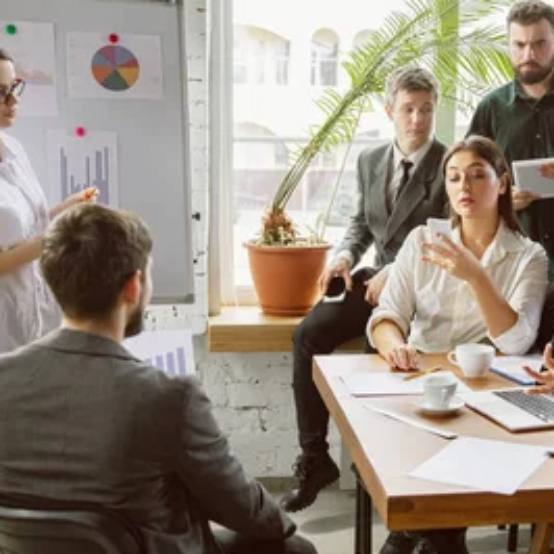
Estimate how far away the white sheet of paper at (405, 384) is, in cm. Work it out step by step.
Edge pixels: (343, 384), (465, 384)
Real size ≈ 30.1 cm
Size in the image = 465 - 343 = 122 px
Focal length ≈ 1070 px
Distance = focal length * real size / size in the image = 1070 * 30.1 / 122 = 264.0 cm
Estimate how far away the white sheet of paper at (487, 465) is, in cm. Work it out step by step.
Edge pixels: (410, 473), (547, 454)
Real size ≈ 26.6 cm
Size in the image = sqrt((547 - 410)^2 + (473 - 454)^2) = 138 px
Distance = focal length * real size / size in the image = 1070 * 26.6 / 138 = 206.2 cm
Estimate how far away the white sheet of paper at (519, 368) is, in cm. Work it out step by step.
Edge pixels: (491, 368), (540, 367)
Real size ≈ 12.9 cm
Size in the image = sqrt((540 - 491)^2 + (368 - 367)^2) = 49 px
Distance = focal length * real size / size in the image = 1070 * 12.9 / 49 = 281.7 cm
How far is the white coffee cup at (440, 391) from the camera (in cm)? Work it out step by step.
Edge pixels: (441, 371), (441, 410)
Real size ≈ 8.5 cm
Size in the image = 410 - 371 = 39 px
Distance = focal length * real size / size in the image = 1070 * 8.5 / 39 = 233.2 cm
